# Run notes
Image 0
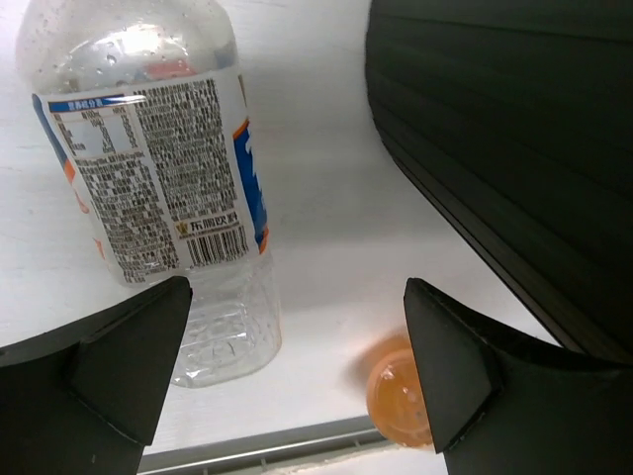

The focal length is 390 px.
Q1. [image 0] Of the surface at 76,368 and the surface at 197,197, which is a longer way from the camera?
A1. My answer is the surface at 197,197.

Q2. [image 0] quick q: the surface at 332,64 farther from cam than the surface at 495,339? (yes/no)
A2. yes

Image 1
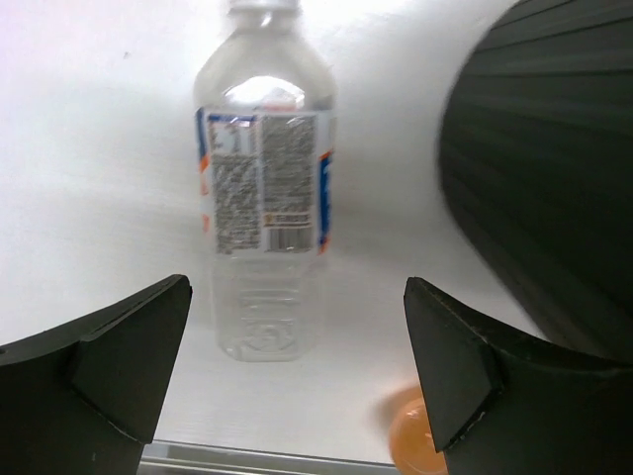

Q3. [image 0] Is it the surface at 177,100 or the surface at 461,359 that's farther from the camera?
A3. The surface at 177,100 is more distant.

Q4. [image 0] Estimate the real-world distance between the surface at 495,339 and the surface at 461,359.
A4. About 0.011 m apart.

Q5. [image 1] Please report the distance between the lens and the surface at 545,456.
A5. About 0.065 m.

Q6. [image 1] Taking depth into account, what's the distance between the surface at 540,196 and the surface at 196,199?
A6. Estimated: 0.184 m.

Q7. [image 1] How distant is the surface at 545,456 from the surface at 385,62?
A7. Best guess: 0.199 m.

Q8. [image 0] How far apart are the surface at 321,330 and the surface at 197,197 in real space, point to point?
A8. Looks like 0.169 m.

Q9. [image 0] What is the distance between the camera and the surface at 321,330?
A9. Its depth is about 0.274 m.

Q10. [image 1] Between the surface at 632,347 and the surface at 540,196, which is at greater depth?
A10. The surface at 540,196, by depth.

